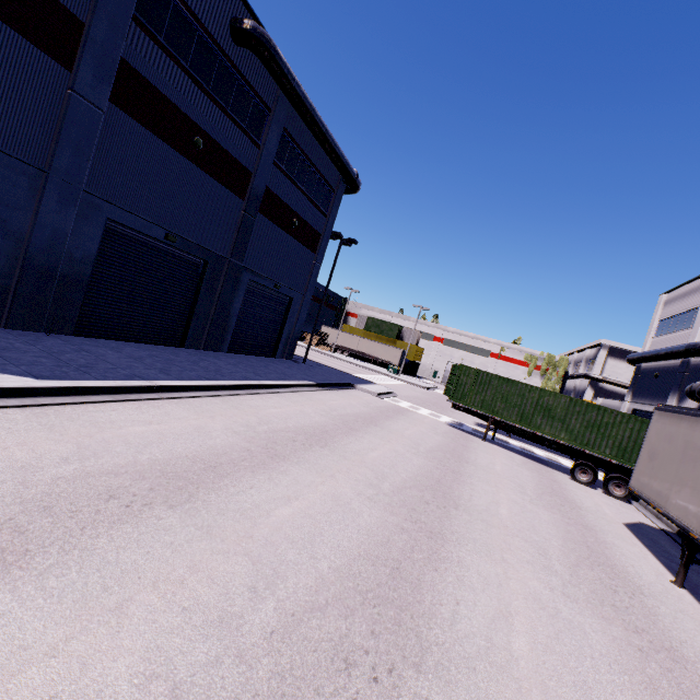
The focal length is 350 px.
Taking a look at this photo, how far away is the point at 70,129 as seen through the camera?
418 inches

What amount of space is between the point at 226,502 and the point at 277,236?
59.2 ft

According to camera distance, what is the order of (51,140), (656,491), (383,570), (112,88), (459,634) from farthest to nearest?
(112,88) > (51,140) > (656,491) > (383,570) > (459,634)

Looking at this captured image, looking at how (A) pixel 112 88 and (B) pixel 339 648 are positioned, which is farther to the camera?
(A) pixel 112 88

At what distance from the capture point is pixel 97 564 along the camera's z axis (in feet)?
12.3

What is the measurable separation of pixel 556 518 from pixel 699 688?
5.25 meters

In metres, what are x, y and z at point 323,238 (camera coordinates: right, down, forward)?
(-1.93, -8.00, 25.23)

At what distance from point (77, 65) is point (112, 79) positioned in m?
0.97

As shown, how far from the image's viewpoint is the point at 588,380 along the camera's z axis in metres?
62.9

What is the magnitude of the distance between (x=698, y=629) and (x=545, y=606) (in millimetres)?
3418

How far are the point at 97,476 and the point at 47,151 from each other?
1076 cm

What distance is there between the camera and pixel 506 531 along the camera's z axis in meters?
8.00

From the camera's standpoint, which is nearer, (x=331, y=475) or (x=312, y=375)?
(x=331, y=475)

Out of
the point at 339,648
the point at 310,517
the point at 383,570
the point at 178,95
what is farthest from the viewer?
the point at 178,95

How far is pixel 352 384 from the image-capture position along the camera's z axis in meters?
23.6

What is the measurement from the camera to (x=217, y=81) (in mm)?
14773

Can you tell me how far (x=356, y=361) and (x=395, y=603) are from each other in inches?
1789

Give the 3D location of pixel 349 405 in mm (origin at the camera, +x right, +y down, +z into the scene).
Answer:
(-27, 2705, 17141)

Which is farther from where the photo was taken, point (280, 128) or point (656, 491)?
point (280, 128)

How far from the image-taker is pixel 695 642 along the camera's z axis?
5.85 meters

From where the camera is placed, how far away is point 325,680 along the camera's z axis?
327cm

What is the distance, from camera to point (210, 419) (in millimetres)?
9188

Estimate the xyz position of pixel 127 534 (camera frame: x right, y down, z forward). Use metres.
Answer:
(-2.74, 2.27, 4.31)
